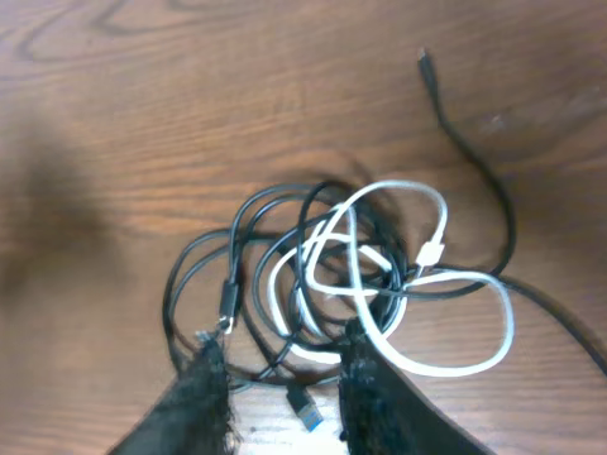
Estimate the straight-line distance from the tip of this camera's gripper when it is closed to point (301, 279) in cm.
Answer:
20.2

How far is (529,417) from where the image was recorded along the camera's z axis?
25.9 centimetres

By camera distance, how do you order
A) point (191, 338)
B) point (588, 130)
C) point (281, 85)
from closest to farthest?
point (588, 130) < point (191, 338) < point (281, 85)

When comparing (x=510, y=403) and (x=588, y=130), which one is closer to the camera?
(x=510, y=403)

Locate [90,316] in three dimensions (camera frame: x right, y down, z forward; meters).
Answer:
(-0.190, 0.080, 0.352)

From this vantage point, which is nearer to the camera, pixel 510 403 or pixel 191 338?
pixel 510 403

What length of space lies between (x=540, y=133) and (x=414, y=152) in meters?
0.082

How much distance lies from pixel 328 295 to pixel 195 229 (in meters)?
0.126

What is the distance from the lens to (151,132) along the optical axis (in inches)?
14.81

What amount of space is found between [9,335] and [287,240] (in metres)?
0.291

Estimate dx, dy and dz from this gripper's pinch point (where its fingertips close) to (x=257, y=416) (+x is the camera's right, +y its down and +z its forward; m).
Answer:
(-0.027, 0.104, 0.204)

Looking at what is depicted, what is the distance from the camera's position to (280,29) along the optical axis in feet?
1.188

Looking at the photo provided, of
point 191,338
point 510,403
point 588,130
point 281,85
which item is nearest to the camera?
point 510,403

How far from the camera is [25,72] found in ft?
1.442

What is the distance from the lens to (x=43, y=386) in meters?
0.350

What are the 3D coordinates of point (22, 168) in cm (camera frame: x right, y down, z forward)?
(-29.9, -6.3, 41.1)

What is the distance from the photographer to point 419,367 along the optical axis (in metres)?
0.278

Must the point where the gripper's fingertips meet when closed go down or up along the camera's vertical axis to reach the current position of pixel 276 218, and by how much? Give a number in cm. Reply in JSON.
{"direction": "up", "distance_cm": 4.2}

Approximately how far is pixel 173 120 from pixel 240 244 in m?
0.141

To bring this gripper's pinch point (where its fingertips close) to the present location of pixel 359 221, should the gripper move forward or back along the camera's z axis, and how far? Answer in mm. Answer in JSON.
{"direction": "forward", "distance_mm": 213}

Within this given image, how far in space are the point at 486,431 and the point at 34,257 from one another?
407mm

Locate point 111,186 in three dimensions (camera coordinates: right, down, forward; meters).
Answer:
(-0.182, -0.039, 0.375)

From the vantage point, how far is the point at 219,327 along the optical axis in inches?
12.51

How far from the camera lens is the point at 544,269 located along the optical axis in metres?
0.273

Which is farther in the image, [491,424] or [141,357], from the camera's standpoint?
[141,357]

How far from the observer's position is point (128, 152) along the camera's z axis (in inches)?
14.92

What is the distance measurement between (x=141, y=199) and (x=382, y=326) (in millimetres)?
236
